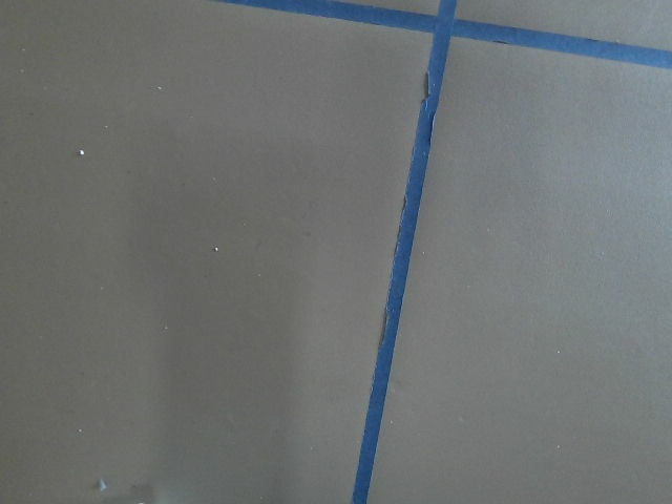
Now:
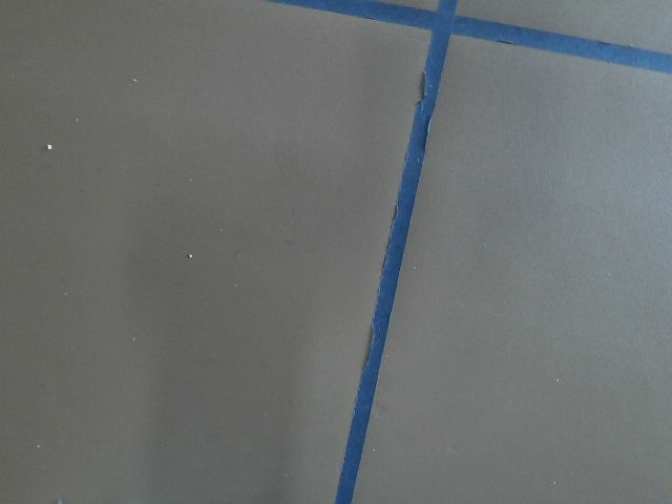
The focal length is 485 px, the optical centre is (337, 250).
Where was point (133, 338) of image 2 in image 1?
[166, 327]
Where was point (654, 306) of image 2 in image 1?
[645, 280]
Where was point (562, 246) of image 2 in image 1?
[559, 228]
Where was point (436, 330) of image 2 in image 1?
[445, 310]
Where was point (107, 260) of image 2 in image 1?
[139, 256]
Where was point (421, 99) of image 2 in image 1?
[425, 97]
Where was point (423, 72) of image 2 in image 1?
[426, 72]
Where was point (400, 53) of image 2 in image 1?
[405, 55]
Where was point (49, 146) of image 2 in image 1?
[82, 152]
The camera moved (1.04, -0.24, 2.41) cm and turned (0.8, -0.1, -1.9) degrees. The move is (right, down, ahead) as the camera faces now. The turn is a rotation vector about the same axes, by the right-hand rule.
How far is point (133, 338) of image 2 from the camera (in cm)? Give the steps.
Same point in image 1: (166, 327)
Lens distortion: small
With the camera's turn undone = (166, 327) rotated by (-0.8, 0.1, 1.9) degrees = (164, 328)
Shift in x = 164 - 133 = 31 px
Pixels from centre = 164 - 337 = -173 px
Depth = (focal length * move right - pixels from centre * move ahead) / shift = (485 * 1.04 - (-173) * 2.41) / 31 = (504.4 - (-416.93)) / 31 = 921.33 / 31 = 29.7 cm
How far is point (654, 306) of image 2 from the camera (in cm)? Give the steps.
Same point in image 1: (645, 280)
Lens distortion: small
With the camera's turn undone = (645, 280) rotated by (-0.8, 0.1, 1.9) degrees = (645, 297)
Shift in x = 645 - 654 = -9 px, too small to triangulate
Estimated depth: about 28.2 cm
